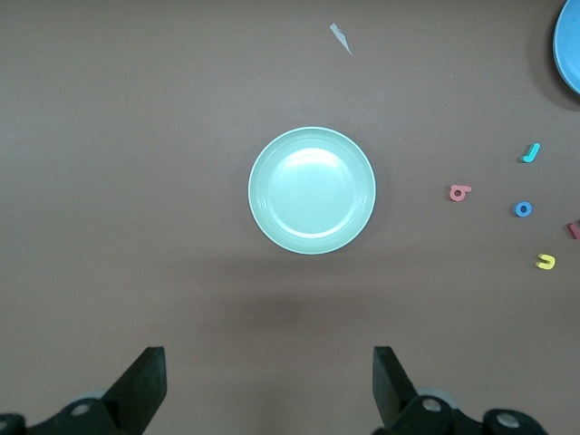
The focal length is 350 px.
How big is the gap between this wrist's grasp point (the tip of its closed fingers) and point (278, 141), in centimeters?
42.0

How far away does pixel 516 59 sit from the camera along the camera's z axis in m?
0.538

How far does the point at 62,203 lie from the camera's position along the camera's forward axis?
582 millimetres

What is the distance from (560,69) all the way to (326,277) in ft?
1.552

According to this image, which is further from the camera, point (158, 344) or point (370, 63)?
point (158, 344)

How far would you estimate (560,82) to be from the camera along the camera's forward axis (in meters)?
0.542

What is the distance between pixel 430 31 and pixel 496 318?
478 millimetres

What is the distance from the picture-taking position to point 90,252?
1.940 ft

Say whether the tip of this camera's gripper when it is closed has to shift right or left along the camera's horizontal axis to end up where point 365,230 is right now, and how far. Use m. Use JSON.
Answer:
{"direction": "right", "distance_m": 0.130}

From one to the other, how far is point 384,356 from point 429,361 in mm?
537

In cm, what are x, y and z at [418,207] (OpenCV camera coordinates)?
(20.4, -2.3, 57.0)

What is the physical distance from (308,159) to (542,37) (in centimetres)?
40.2

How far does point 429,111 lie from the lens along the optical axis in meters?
0.551

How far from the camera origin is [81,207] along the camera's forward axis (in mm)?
582

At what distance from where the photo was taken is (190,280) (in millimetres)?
593

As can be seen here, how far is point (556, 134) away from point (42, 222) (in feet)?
2.800

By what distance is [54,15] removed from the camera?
1.791 ft

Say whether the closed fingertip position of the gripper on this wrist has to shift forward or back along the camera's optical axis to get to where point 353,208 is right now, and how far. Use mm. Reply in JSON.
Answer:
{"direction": "forward", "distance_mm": 399}

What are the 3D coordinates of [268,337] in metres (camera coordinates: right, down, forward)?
(-0.041, 0.199, 0.601)

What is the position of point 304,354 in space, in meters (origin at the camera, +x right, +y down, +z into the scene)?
(0.021, 0.230, 0.604)

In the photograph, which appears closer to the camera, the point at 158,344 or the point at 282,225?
the point at 282,225

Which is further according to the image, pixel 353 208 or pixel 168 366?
pixel 168 366

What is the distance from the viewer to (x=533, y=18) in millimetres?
531

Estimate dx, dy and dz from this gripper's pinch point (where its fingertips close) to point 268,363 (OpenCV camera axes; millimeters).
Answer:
(-32, 185, 443)

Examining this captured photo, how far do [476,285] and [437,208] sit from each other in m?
0.146
